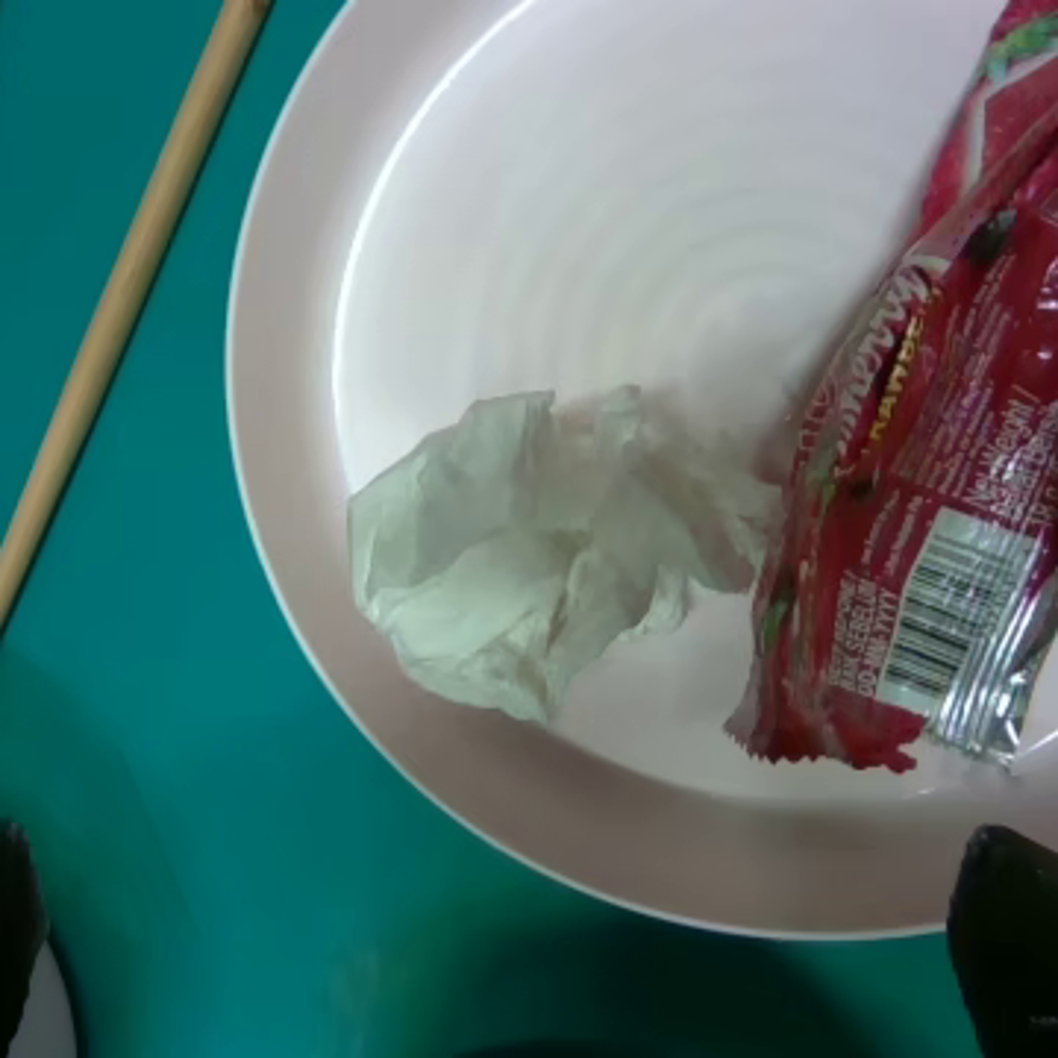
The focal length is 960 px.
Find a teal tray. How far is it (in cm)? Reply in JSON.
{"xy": [295, 921], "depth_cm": 19.8}
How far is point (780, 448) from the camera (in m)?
0.17
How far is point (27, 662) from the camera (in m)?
0.21
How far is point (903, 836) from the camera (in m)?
0.16
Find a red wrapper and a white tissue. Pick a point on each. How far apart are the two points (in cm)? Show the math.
Red wrapper: pixel (906, 598), depth ≈ 14.9 cm
White tissue: pixel (548, 518), depth ≈ 14.3 cm
Difference in the image plane ≈ 5.8 cm
Depth difference = 14.9 - 14.3 = 0.6 cm
Distance = sqrt(difference in the image plane^2 + depth difference^2) = sqrt(5.8^2 + 0.6^2) = 5.8 cm
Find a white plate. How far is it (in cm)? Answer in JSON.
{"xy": [589, 189], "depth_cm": 17.2}
